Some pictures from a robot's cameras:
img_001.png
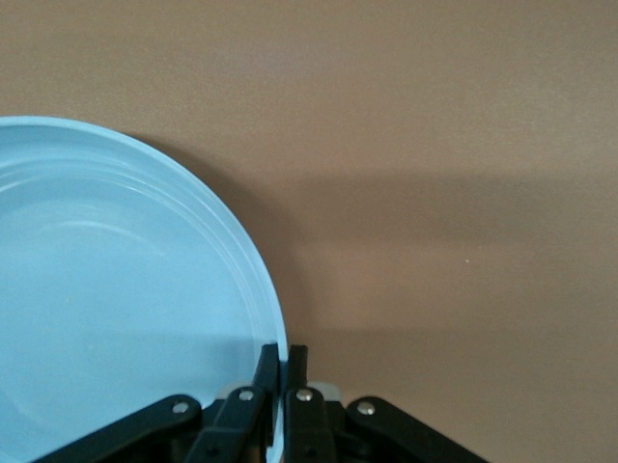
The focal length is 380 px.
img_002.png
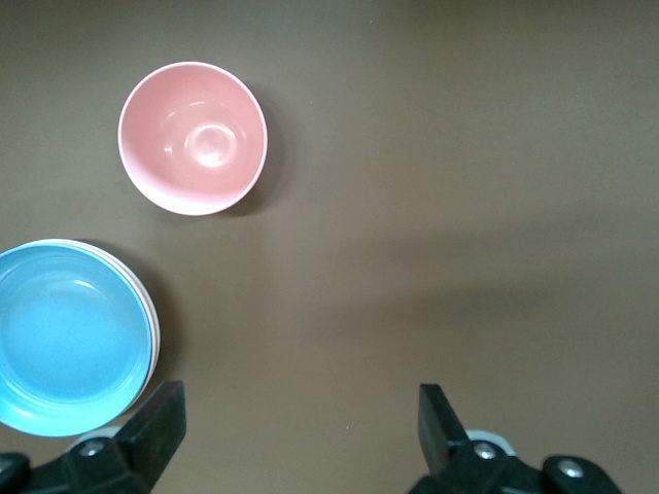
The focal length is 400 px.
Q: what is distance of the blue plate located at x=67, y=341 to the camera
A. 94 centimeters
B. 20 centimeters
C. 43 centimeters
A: C
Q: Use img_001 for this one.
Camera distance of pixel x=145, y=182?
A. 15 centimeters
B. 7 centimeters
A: A
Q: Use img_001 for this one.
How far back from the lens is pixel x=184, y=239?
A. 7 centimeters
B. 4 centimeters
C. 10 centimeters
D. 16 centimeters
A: D
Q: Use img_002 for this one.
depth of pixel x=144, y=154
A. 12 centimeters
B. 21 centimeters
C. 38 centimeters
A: C
